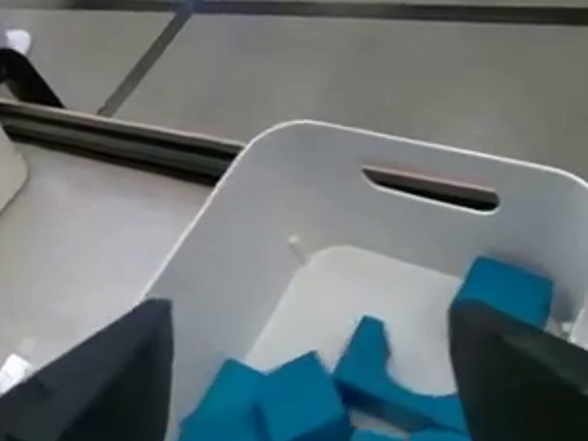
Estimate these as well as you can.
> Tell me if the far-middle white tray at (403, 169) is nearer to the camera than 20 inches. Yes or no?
Yes.
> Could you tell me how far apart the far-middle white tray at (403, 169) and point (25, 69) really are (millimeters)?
Around 359 millimeters.
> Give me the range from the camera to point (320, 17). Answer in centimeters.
Around 171 centimeters.
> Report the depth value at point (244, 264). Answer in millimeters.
Around 278 millimeters.
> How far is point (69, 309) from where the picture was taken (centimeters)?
Around 34 centimeters.
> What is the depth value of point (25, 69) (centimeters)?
Around 48 centimeters.
